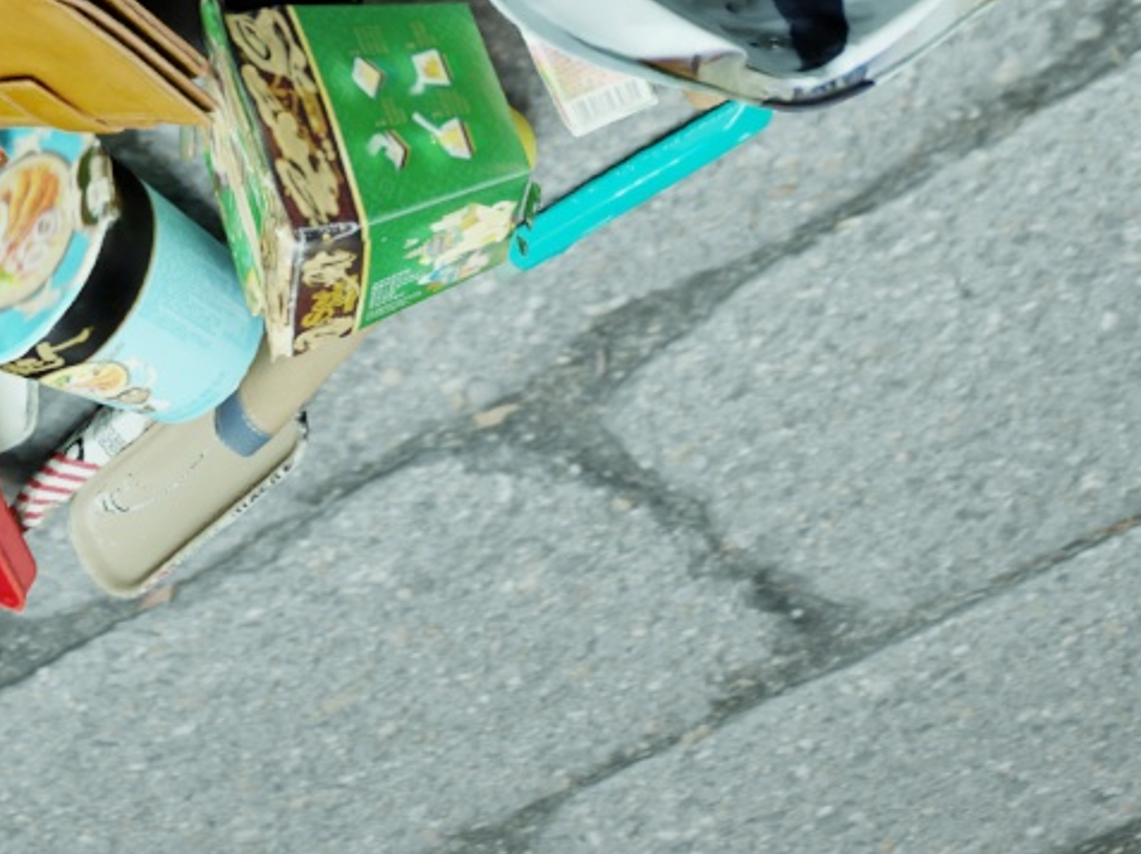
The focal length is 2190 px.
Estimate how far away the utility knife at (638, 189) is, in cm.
95.3
